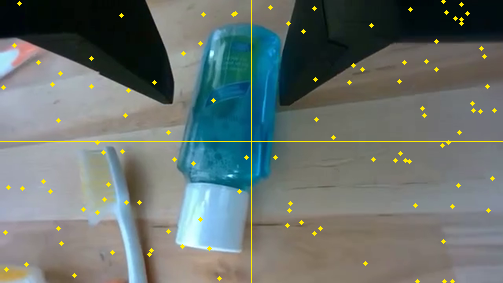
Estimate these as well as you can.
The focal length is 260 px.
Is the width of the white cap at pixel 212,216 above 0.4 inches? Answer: yes
